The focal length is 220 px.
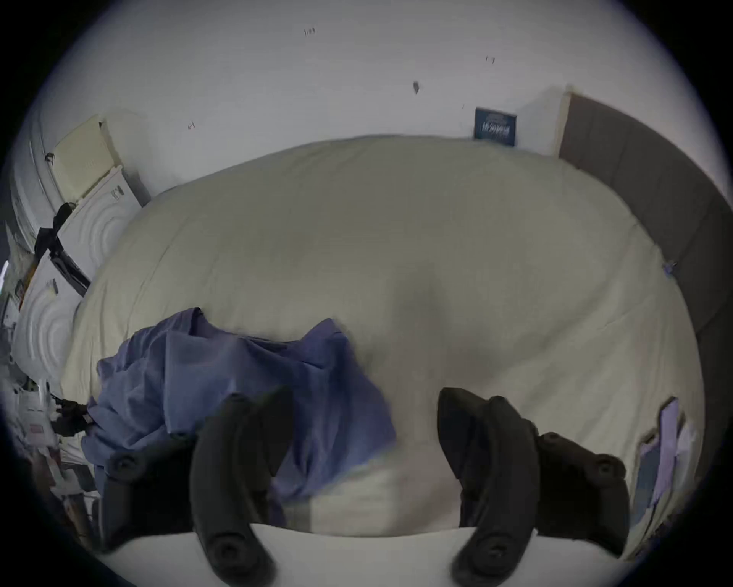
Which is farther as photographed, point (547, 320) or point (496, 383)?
point (547, 320)

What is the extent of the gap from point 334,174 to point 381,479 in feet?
1.584

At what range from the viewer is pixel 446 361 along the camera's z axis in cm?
16.5

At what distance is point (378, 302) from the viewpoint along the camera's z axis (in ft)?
0.672

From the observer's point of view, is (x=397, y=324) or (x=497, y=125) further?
(x=497, y=125)

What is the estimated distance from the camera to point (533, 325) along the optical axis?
0.167 m

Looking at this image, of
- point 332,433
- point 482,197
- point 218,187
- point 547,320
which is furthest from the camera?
point 218,187

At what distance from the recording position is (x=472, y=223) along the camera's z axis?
26.1cm

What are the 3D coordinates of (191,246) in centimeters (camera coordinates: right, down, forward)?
(-33.2, -9.0, 31.9)

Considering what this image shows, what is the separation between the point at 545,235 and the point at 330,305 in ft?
1.004

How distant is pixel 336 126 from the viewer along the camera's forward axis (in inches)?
25.16

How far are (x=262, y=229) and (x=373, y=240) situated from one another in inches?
7.21

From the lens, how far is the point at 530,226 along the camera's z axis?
248 millimetres

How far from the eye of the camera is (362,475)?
12.1cm

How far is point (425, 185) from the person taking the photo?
33.7 cm

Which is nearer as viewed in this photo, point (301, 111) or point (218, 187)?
point (218, 187)

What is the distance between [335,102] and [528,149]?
0.764 metres

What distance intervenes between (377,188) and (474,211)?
165mm

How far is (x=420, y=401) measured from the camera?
5.87 inches

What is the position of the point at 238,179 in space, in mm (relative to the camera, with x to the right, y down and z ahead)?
(-378, -337, 511)

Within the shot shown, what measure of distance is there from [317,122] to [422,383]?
87.4cm

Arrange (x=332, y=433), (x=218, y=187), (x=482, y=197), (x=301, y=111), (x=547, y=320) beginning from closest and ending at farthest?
(x=332, y=433) → (x=547, y=320) → (x=482, y=197) → (x=218, y=187) → (x=301, y=111)

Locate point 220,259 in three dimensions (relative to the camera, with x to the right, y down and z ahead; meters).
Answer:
(-0.220, -0.052, 0.278)
